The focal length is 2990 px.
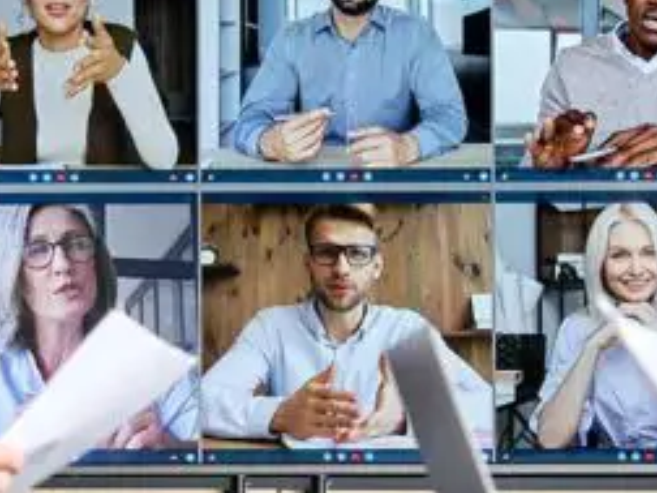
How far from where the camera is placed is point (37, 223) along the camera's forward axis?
233 inches

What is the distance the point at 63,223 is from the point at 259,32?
0.54 m

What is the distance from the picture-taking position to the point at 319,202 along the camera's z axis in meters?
5.91

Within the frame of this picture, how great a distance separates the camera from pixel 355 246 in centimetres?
591

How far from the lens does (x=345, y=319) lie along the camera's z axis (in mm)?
5907

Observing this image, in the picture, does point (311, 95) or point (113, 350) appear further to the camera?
point (311, 95)

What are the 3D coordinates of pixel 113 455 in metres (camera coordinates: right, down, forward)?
(-0.42, 0.41, 5.88)

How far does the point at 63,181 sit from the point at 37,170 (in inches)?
2.2

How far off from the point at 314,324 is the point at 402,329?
0.58 ft

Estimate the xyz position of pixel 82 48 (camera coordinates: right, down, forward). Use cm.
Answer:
(-49, -39, 593)

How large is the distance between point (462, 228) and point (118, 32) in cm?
79

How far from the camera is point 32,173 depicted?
5.92 m

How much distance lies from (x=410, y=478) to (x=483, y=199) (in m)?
0.57

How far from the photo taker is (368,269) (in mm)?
5907

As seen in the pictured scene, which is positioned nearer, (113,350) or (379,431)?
(113,350)

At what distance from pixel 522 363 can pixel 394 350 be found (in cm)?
305

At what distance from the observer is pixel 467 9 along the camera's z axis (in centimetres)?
593

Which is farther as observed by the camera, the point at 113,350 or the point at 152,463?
the point at 152,463

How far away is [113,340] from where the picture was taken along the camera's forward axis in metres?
2.62

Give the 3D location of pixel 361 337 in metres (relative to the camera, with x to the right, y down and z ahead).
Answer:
(0.06, 0.18, 5.90)

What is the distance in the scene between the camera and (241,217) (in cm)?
593
